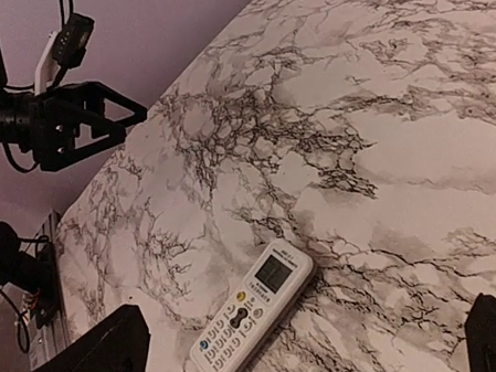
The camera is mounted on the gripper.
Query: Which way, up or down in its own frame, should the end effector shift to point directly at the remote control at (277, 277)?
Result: down
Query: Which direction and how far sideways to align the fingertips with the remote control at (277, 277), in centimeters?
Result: left by 2 cm
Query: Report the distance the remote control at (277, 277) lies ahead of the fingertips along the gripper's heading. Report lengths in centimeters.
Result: 14 cm
